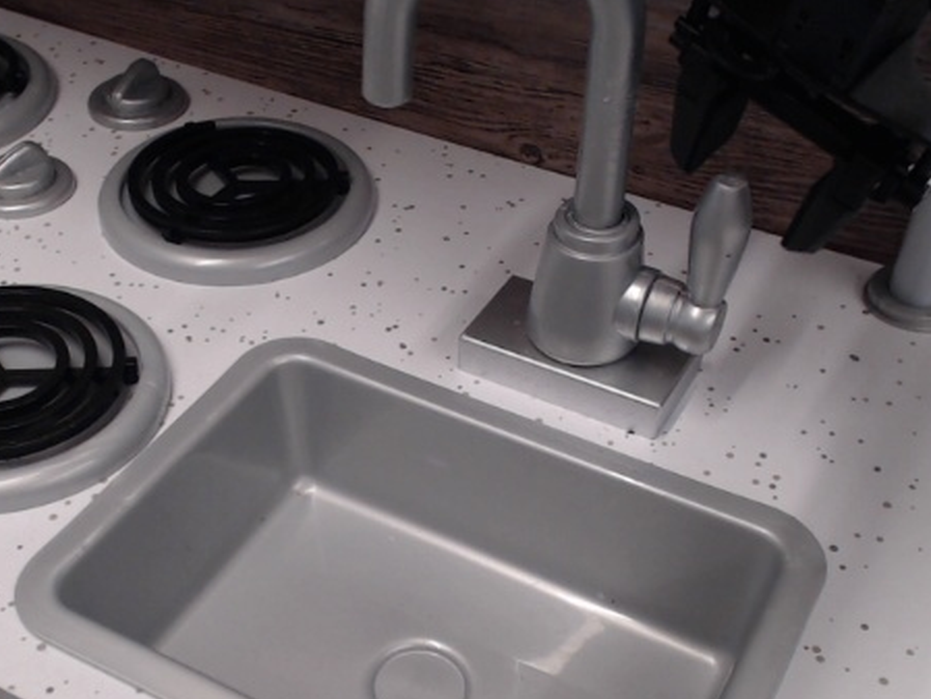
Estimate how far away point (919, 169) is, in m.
0.399
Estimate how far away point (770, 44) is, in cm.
40.0
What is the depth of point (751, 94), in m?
0.424
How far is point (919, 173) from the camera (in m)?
0.400
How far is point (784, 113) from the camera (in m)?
0.419
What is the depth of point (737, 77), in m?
0.424
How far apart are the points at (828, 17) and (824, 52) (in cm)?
1.2
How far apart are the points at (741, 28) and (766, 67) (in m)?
0.021
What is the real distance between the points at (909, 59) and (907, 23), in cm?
1.4
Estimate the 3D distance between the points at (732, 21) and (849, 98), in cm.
4.6
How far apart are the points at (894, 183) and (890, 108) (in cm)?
2.6
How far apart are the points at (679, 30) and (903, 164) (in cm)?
8.8
